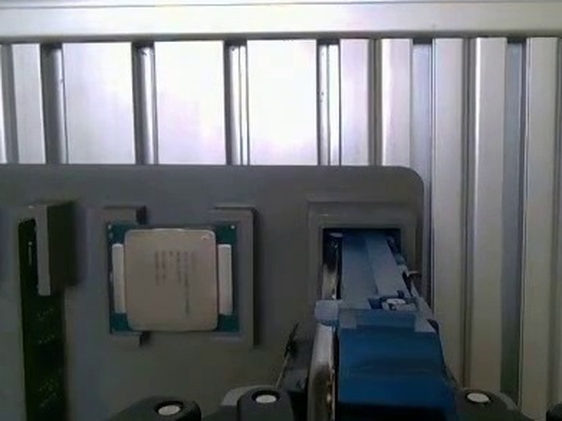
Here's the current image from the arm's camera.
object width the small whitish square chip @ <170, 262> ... 1.4 inches.
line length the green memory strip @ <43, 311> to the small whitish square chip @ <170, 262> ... 2.2 inches.
